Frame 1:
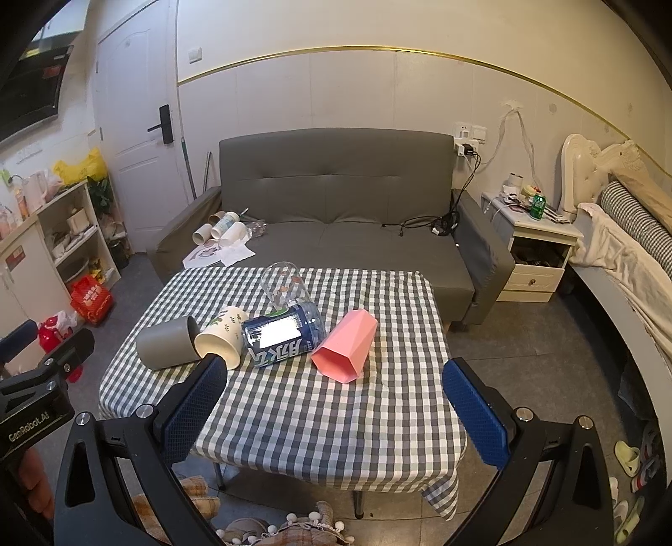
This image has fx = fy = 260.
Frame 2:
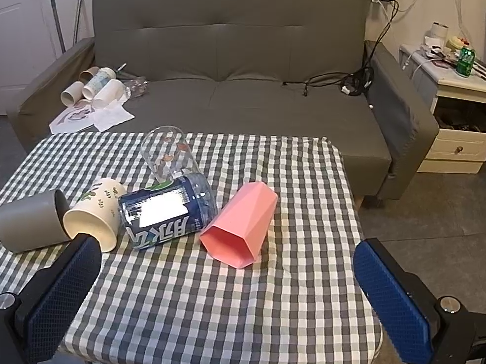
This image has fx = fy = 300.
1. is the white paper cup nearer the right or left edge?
Left.
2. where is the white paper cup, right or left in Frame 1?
Left.
